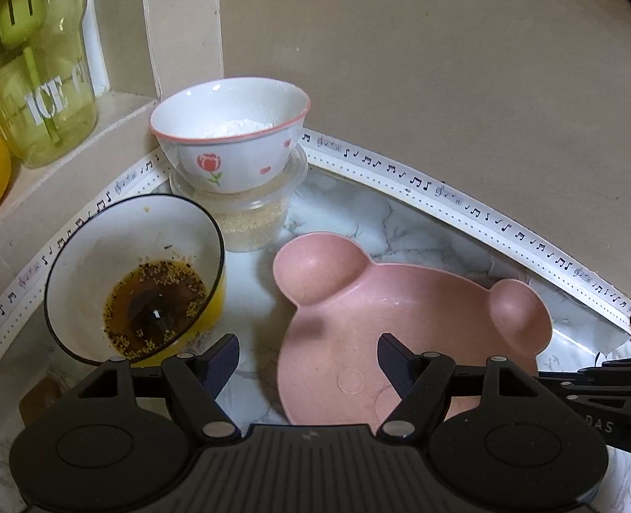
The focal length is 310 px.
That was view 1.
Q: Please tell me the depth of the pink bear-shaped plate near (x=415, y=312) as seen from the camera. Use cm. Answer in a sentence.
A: The pink bear-shaped plate near (x=415, y=312) appears at a camera distance of 23.2 centimetres.
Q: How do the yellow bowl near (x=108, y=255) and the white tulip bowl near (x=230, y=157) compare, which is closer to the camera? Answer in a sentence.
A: Of the yellow bowl near (x=108, y=255) and the white tulip bowl near (x=230, y=157), the shallower in depth is the white tulip bowl.
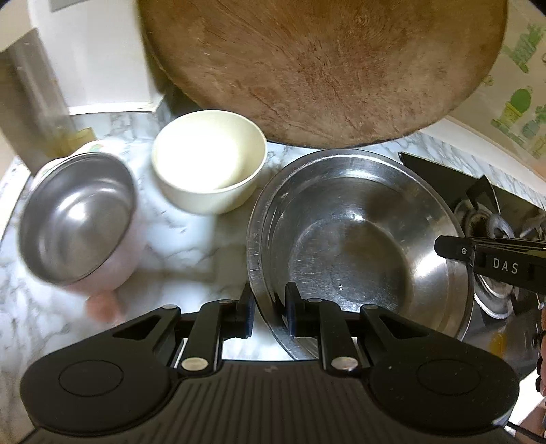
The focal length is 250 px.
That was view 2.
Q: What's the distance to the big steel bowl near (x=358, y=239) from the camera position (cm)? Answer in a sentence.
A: The picture puts the big steel bowl near (x=358, y=239) at a depth of 20.9 centimetres.
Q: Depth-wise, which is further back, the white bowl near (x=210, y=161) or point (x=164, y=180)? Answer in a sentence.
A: Between the white bowl near (x=210, y=161) and point (x=164, y=180), the greater distance from the camera belongs to the white bowl near (x=210, y=161).
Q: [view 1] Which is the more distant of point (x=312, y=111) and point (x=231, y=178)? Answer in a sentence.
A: Of point (x=312, y=111) and point (x=231, y=178), the one farther from the camera is point (x=312, y=111).
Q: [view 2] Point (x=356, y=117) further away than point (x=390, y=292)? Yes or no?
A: yes
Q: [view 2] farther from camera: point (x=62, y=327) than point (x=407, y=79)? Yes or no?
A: no
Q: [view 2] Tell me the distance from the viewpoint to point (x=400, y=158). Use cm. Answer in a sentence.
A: Looking through the camera, point (x=400, y=158) is about 35.7 centimetres away.
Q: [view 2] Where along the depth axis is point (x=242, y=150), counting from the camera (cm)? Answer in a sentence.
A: Seen from the camera, point (x=242, y=150) lies at a depth of 27.2 centimetres.
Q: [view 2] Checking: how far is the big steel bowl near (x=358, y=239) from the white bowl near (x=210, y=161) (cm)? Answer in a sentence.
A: The white bowl near (x=210, y=161) lies at a distance from the big steel bowl near (x=358, y=239) of about 18.5 centimetres.
